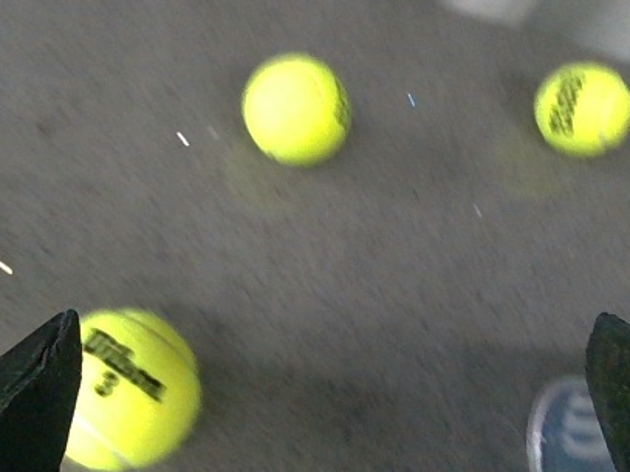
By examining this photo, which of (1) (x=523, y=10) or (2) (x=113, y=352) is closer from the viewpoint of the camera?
(2) (x=113, y=352)

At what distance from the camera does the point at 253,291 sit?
0.36 metres

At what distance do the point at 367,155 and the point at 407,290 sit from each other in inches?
4.16

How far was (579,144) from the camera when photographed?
486 mm

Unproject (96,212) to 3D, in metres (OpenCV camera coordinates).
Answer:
(-0.126, -0.013, 0.349)

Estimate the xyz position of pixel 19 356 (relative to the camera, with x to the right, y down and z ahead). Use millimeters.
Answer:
(-41, 17, 84)

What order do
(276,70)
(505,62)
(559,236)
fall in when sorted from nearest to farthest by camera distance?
(276,70), (559,236), (505,62)

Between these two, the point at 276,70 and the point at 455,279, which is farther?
the point at 455,279

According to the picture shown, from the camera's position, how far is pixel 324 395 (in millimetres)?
339

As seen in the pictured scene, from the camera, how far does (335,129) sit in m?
0.38

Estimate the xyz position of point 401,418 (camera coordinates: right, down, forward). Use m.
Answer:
(0.047, 0.100, 0.347)

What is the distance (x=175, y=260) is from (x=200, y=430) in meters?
0.10

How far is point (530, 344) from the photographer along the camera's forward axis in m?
0.40

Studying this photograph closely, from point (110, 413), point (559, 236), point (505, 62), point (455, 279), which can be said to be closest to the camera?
point (110, 413)

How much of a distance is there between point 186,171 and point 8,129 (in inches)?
4.33

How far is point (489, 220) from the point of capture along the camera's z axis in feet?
1.47

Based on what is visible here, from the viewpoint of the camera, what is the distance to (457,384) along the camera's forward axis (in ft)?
1.21

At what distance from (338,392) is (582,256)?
0.750ft

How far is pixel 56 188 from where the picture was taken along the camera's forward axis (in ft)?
1.14

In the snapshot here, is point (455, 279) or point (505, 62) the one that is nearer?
point (455, 279)

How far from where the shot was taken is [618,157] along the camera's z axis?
54.0cm

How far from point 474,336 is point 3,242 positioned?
0.28 meters

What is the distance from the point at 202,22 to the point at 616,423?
1.415 feet
